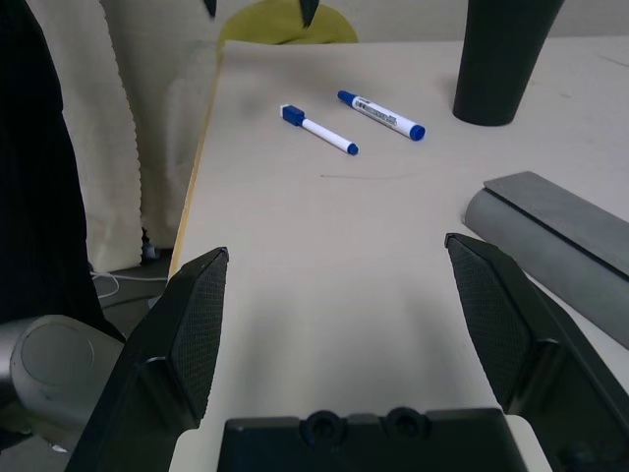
In the real scene, point (384, 80) and the black cup at (502, 58) are separated by seven inches, point to point.
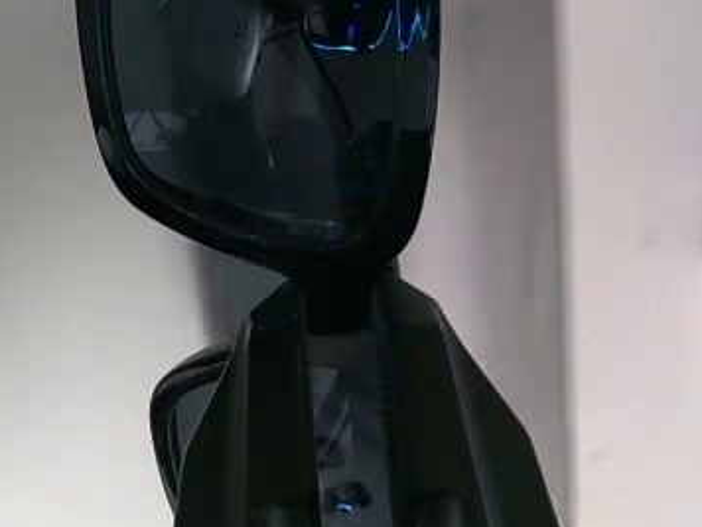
In the real scene, point (146, 516) and the black sunglasses at (257, 48) are separated by six inches, point to point.
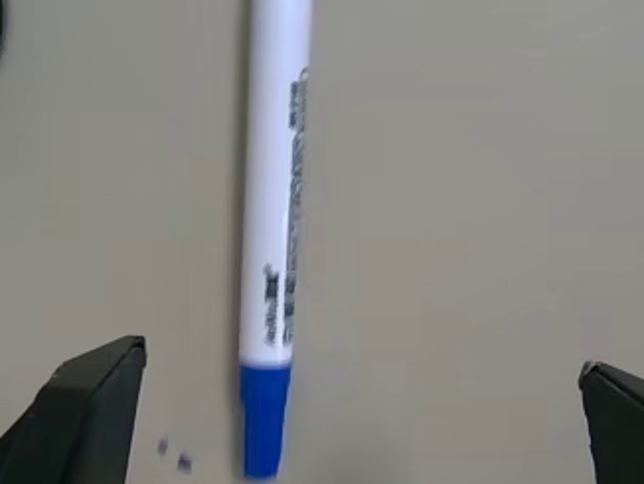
In the real scene, point (526, 394) and the marker at (275, 198) are separated by three inches, point to point.
